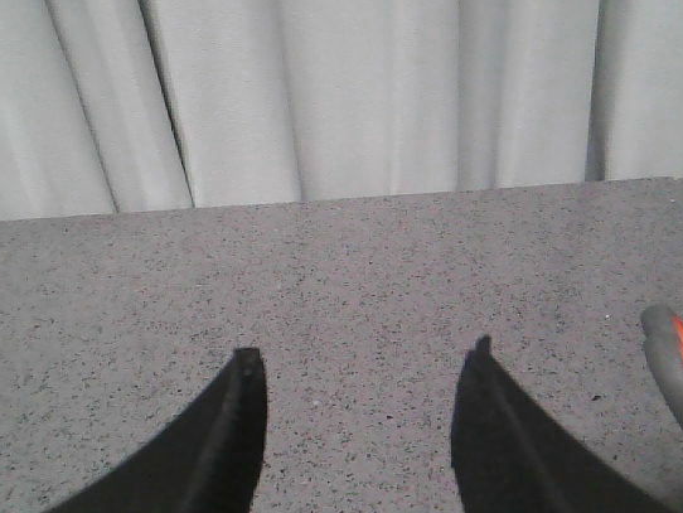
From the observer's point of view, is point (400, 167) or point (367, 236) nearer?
point (367, 236)

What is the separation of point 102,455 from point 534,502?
36.4 cm

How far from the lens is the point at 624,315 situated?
1.533 ft

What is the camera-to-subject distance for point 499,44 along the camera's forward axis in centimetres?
55.3

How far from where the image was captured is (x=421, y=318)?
0.473 meters

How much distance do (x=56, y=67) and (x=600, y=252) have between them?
48.9cm

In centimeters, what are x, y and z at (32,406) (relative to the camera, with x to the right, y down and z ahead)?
(-19.9, 9.6, 41.9)

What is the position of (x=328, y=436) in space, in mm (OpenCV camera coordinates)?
(-8, 110, 390)

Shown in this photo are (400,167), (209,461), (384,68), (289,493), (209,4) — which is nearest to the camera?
(209,461)

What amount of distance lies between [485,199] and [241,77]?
0.858 ft

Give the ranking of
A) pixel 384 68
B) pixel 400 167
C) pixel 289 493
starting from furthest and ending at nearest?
pixel 400 167 > pixel 384 68 > pixel 289 493

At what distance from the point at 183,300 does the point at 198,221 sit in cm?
11.6

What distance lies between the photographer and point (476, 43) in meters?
0.562

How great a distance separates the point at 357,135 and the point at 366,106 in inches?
1.28

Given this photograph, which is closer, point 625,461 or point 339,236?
point 625,461

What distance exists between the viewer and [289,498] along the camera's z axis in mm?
359

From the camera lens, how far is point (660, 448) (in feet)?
1.227

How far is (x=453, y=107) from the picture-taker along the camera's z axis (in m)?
0.570

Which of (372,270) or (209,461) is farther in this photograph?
(372,270)

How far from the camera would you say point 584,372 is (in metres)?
0.423

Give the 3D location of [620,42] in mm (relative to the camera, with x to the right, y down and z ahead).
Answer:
(262, -201, 568)

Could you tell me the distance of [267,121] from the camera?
567 millimetres

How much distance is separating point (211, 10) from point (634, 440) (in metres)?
0.436
